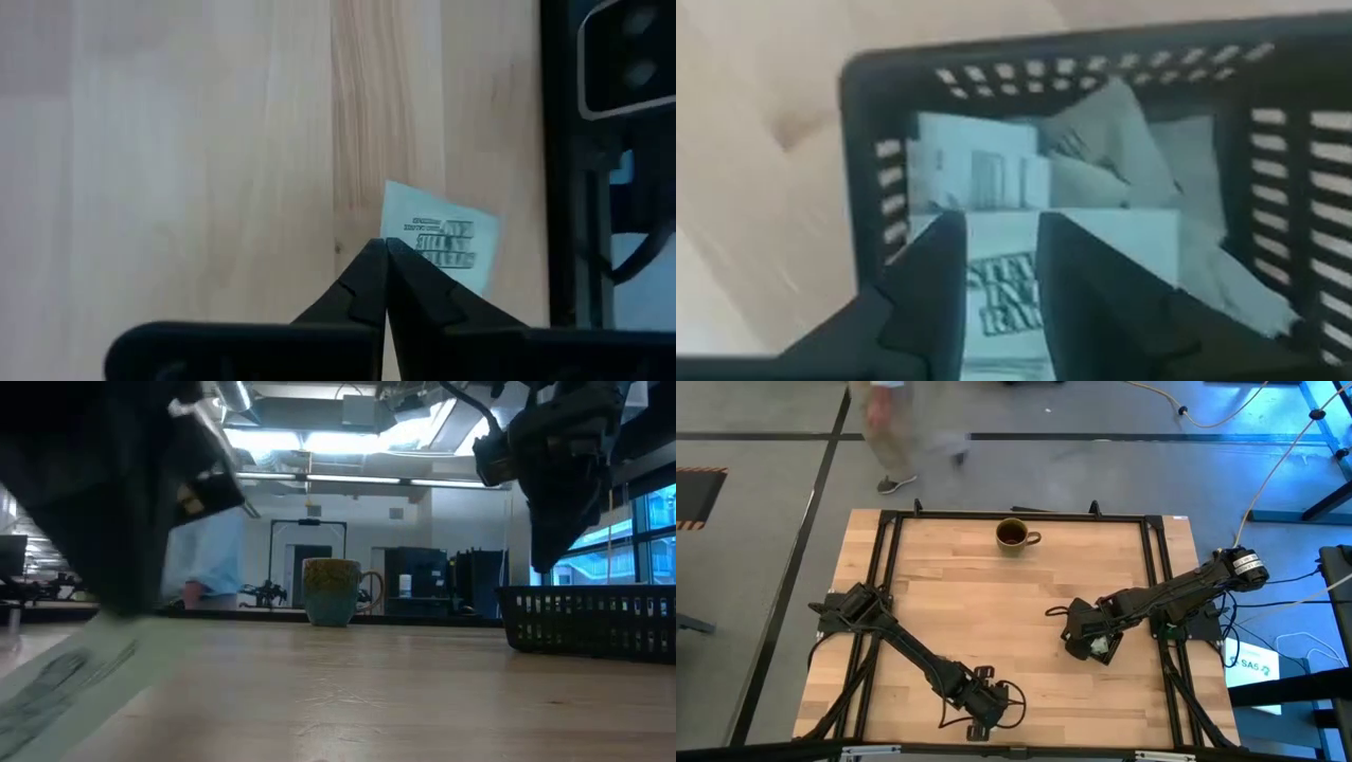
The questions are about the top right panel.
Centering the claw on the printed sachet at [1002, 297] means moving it 0.1 inches right and 0.9 inches down.
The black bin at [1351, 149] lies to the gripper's right.
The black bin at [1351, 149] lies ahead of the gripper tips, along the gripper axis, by 0.8 inches.
